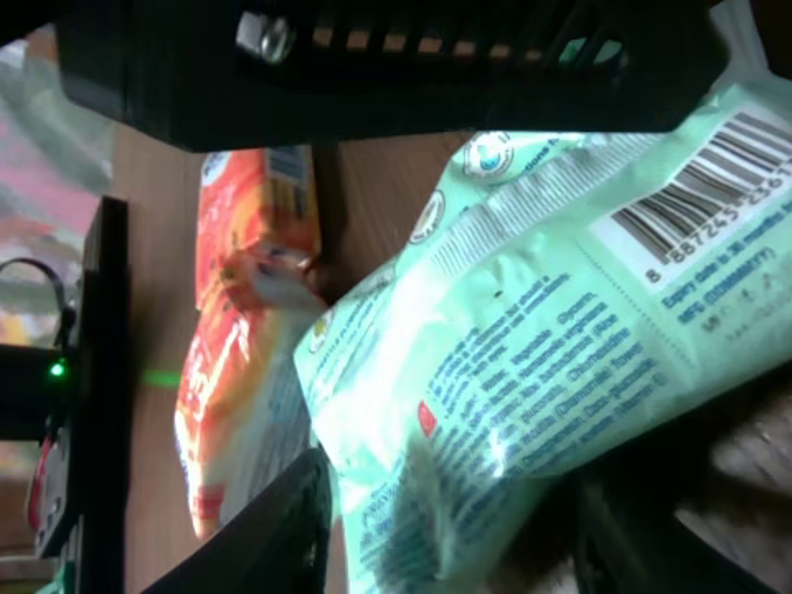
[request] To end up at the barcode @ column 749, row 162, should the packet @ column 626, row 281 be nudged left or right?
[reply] right
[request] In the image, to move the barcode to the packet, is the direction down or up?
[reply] down
